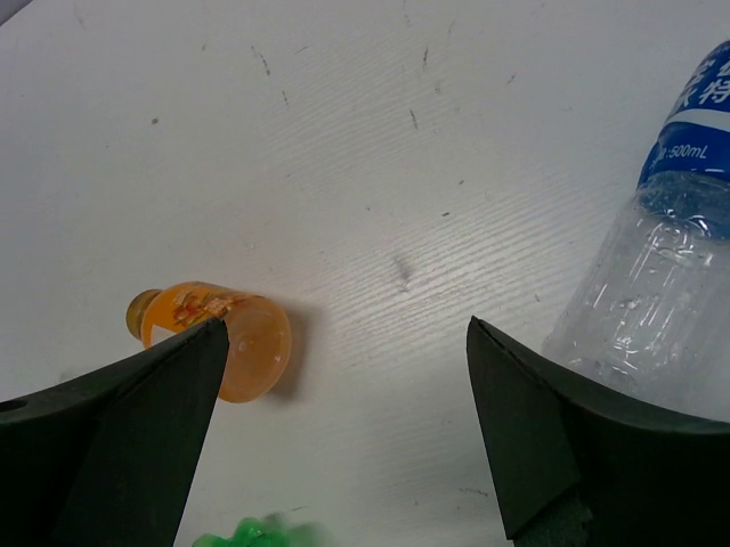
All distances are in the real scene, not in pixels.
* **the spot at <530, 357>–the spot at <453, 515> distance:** 7.2 inches
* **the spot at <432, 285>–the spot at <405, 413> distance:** 3.1 inches
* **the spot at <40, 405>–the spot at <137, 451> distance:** 0.9 inches
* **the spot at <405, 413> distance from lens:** 10.5 inches
